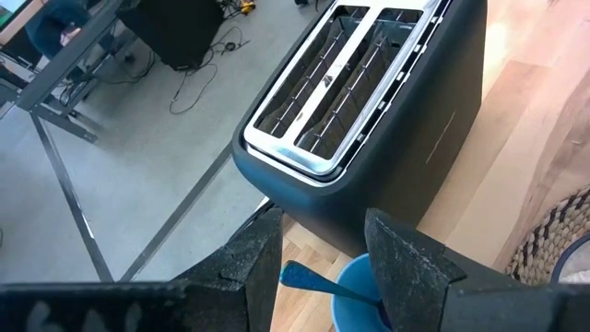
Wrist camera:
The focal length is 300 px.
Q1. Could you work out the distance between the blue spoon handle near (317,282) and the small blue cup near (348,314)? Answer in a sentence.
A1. The direct distance between the blue spoon handle near (317,282) and the small blue cup near (348,314) works out to 4.6 cm.

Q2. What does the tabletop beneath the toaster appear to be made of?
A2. The tabletop appears to be made of wood.

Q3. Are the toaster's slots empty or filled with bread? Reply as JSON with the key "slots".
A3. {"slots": "empty"}

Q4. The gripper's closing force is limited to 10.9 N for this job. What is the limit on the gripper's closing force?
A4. The gripper's closing force is limited to 10.9 N.

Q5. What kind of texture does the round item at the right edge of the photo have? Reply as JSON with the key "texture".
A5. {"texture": "woven"}

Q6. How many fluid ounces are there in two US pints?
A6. There are 32 US fluid ounces in two US pints.

